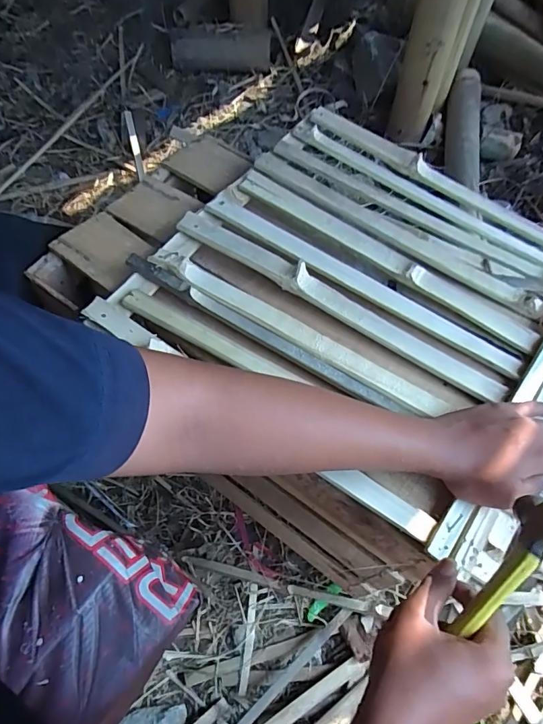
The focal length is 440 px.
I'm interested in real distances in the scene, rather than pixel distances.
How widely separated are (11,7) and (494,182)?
50.70 inches

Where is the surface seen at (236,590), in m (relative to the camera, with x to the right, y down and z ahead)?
(-0.059, 0.383, 0.692)

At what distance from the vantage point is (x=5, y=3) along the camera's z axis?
122.9 cm

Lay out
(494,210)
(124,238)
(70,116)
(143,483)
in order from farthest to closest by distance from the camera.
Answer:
(70,116) > (143,483) > (494,210) > (124,238)

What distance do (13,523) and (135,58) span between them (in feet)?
3.843

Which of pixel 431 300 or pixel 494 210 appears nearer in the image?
pixel 431 300

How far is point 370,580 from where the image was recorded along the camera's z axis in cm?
57.8

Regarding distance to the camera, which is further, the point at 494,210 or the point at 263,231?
the point at 494,210

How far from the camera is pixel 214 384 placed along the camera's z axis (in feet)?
1.013

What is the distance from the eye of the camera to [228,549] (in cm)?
71.3

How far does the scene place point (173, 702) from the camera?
0.622 meters

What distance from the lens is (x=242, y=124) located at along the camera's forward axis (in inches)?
45.36

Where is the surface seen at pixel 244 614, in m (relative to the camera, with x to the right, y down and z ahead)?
(-0.044, 0.416, 0.677)

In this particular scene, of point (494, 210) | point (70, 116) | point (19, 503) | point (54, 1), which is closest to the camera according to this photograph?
point (19, 503)

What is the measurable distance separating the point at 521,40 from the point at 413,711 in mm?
1332

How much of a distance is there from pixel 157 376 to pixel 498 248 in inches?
20.23

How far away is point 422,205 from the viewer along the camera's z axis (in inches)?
25.07

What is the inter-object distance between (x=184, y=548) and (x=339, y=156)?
652 millimetres

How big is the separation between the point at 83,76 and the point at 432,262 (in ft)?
3.513

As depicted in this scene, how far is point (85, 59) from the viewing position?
1.216 meters

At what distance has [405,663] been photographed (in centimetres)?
26.9

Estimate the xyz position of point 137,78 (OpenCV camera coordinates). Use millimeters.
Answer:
(-343, -703, 1207)

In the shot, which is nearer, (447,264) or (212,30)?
(447,264)
